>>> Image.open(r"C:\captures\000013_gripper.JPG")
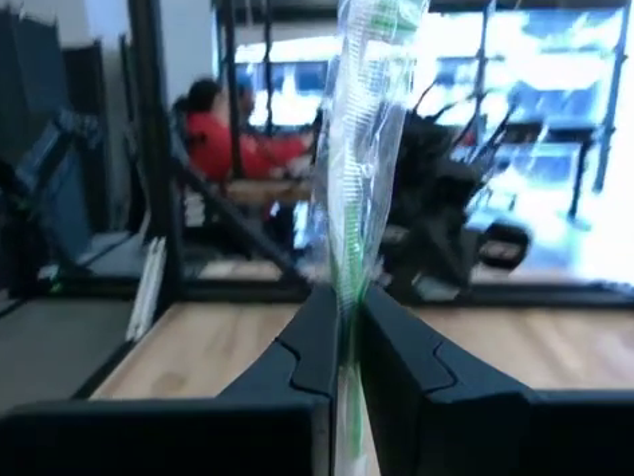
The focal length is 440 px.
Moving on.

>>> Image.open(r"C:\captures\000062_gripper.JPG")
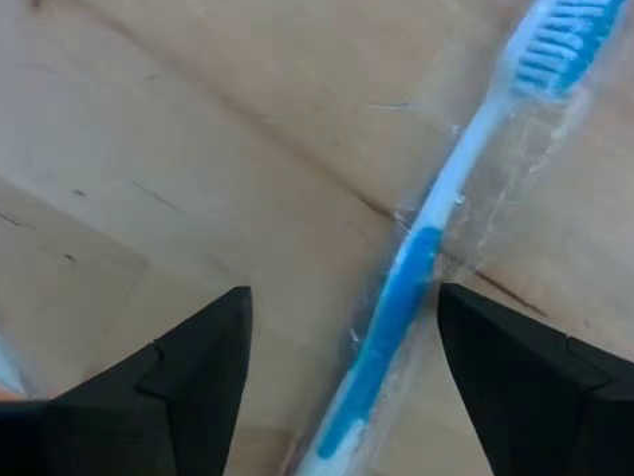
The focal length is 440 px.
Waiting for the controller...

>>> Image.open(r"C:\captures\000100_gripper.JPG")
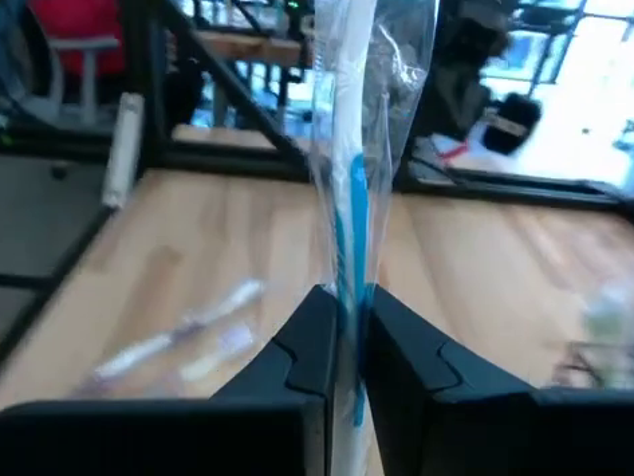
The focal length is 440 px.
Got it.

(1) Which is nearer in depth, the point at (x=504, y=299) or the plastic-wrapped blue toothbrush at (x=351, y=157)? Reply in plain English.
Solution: The plastic-wrapped blue toothbrush at (x=351, y=157), by the look of it.
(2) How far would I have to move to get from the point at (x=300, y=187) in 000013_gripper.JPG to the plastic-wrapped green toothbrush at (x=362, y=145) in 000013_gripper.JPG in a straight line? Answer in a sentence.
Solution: I get 1575 mm.
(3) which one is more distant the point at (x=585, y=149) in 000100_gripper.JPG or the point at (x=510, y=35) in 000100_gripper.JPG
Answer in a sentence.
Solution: The point at (x=585, y=149) in 000100_gripper.JPG lies farther out.
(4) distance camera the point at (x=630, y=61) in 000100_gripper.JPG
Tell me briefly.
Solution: About 4135 mm from the camera.
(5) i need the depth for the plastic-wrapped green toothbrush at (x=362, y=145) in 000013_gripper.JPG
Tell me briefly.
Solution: Maybe 105 mm.
